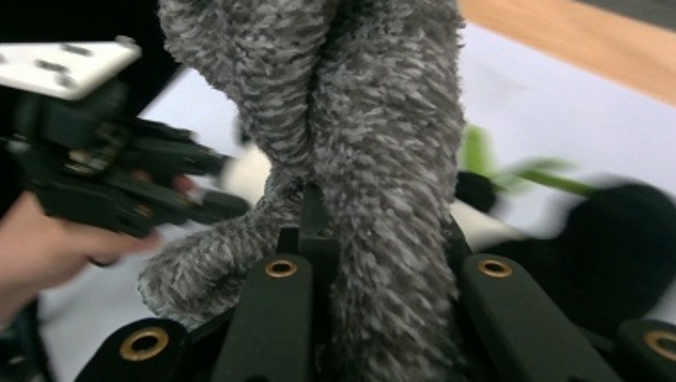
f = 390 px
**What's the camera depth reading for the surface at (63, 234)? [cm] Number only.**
23.2

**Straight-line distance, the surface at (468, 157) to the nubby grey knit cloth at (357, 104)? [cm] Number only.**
25.3

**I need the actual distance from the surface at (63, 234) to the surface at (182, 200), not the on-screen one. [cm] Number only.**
8.2

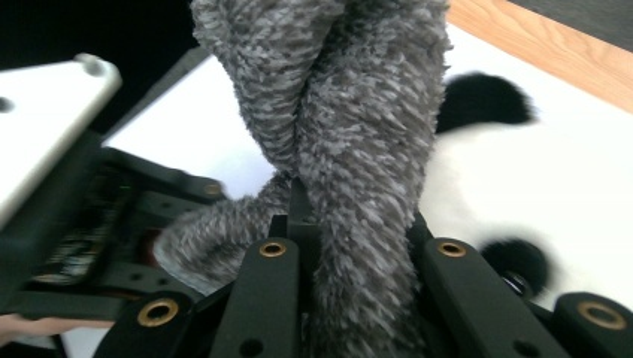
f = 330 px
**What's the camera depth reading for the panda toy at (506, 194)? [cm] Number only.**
25.9

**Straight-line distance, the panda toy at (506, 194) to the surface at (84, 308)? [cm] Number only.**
27.8

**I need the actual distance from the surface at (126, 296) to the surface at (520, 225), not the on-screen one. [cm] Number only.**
26.1

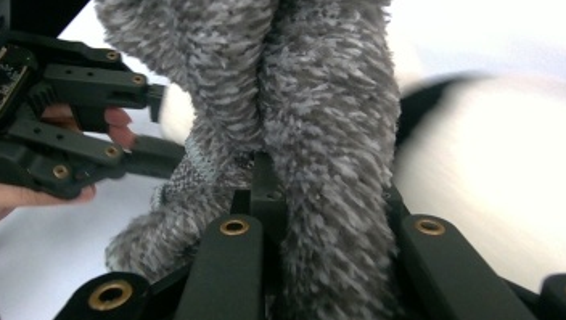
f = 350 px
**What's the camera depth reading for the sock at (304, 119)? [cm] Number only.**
7.7

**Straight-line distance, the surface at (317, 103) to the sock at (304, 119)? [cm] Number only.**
0.4

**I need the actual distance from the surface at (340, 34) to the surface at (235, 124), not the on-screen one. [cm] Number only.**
3.5

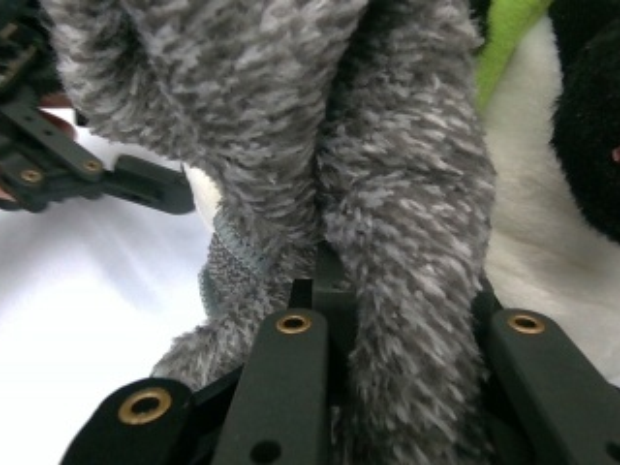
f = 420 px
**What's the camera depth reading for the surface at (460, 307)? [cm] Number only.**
7.1

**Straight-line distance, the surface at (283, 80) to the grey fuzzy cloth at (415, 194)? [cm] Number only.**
3.0

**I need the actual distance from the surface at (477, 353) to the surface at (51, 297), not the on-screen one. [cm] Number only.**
29.6

